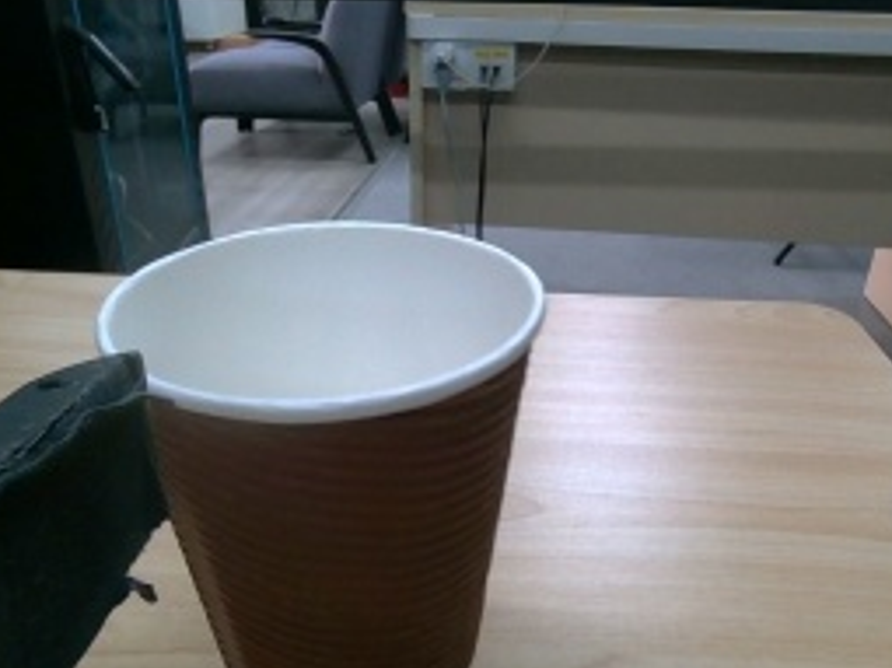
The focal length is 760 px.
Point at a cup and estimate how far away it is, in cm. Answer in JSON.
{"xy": [323, 494], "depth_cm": 12.9}
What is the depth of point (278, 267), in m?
0.188
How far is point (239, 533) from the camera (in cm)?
13.6
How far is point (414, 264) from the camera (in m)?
0.189
